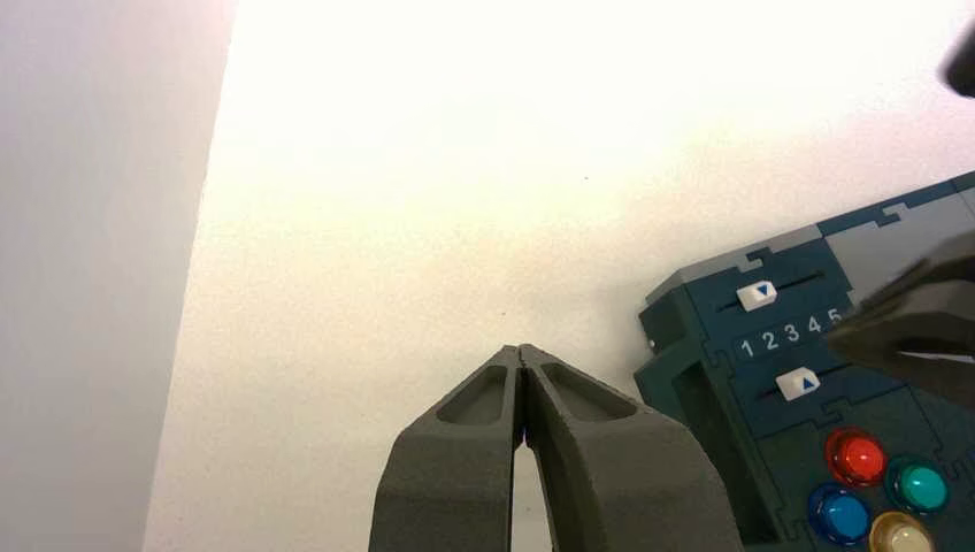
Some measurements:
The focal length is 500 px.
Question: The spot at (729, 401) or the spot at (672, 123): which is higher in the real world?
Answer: the spot at (729, 401)

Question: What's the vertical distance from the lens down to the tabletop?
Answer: 395 mm

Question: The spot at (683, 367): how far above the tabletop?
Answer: 88 mm

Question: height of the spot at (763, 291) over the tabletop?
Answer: 102 mm

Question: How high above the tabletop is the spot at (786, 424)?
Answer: 88 mm

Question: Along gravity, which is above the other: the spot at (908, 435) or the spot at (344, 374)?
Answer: the spot at (908, 435)

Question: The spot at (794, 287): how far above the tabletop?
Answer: 88 mm

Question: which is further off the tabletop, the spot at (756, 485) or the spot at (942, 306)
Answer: the spot at (942, 306)

